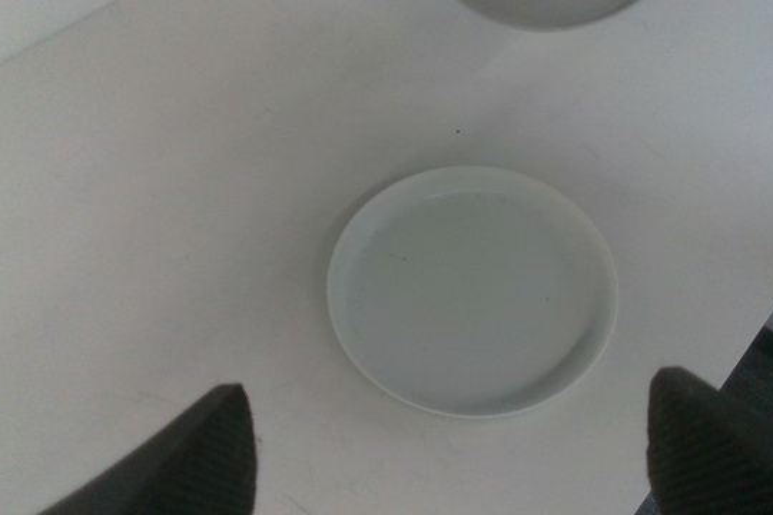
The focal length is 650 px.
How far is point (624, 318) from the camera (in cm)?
43.5
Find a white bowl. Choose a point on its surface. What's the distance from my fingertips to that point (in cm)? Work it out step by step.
Where the fingertips would meet: pixel (456, 426), depth: about 11.9 cm
White bowl: pixel (471, 286), depth: about 44.3 cm
Forward = object depth - fingertip depth = 44.3 - 11.9 = 32.4 cm
Right of the fingertips: about 2.1 cm
Down from the fingertips: about -1.1 cm
Total distance = sqrt(forward^2 + right^2 + down^2) = sqrt(32.4^2 + 2.1^2 + (-1.1)^2) = 32.5 cm
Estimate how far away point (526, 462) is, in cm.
37.9
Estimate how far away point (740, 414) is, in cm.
9.6
